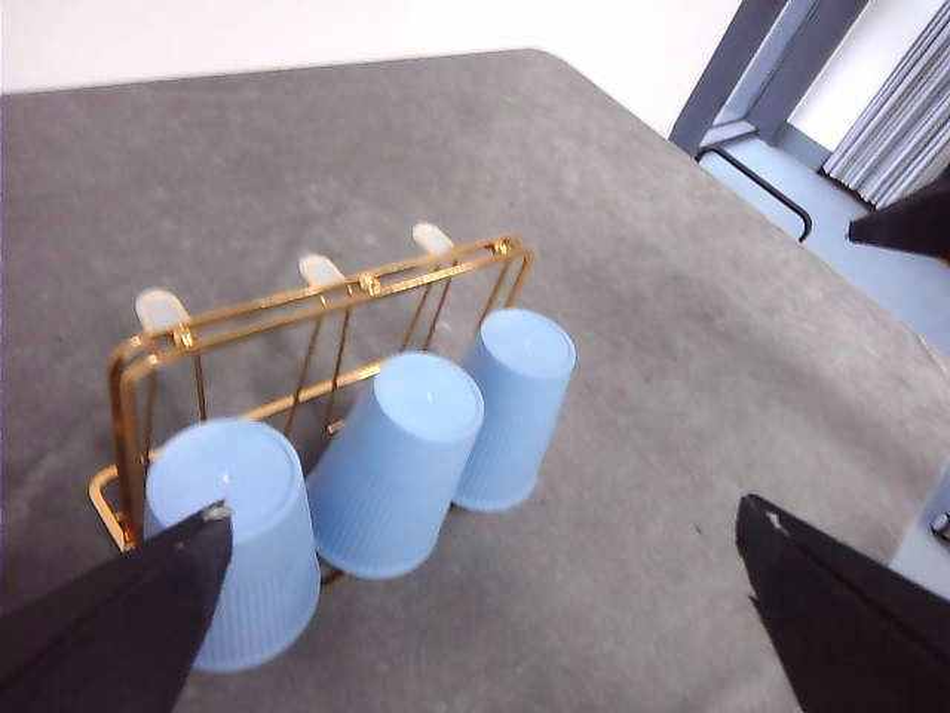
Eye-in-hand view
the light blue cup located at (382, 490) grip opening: 7.0 centimeters
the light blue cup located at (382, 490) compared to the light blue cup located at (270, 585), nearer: The light blue cup located at (270, 585)
